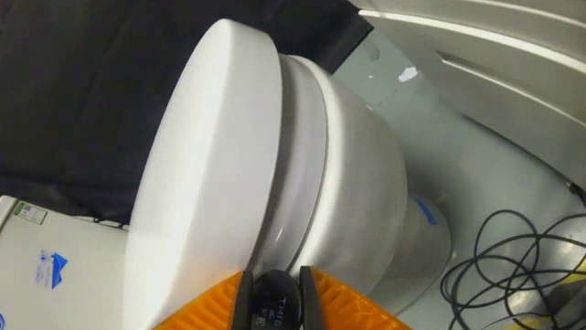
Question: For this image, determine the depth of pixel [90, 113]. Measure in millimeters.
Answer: 914 mm

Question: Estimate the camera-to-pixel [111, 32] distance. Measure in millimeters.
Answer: 732 mm

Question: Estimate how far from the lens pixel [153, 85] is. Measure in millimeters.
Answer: 938 mm

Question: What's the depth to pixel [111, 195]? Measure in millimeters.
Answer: 1255 mm

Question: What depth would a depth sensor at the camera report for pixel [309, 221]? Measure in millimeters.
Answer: 146 mm

